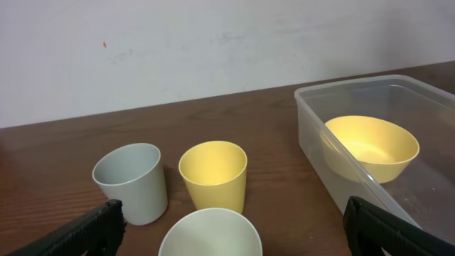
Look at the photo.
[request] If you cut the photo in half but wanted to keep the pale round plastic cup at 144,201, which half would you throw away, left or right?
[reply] Right.
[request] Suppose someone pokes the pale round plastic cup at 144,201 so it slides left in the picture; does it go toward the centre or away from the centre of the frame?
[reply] Away from the centre.
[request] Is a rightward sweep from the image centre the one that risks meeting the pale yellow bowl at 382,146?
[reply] Yes.
